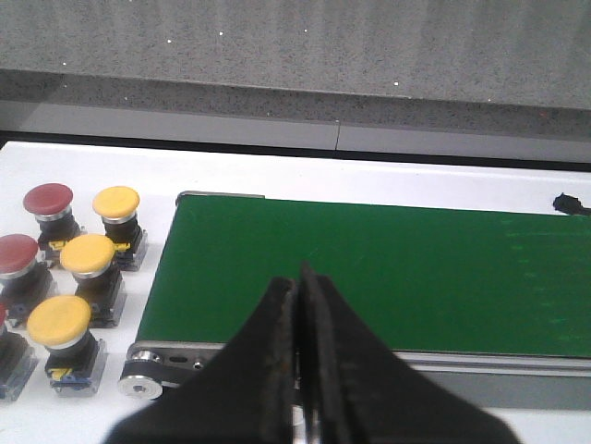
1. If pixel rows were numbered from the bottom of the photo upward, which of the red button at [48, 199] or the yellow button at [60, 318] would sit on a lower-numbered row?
the yellow button
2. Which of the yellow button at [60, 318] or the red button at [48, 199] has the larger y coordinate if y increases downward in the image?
the yellow button
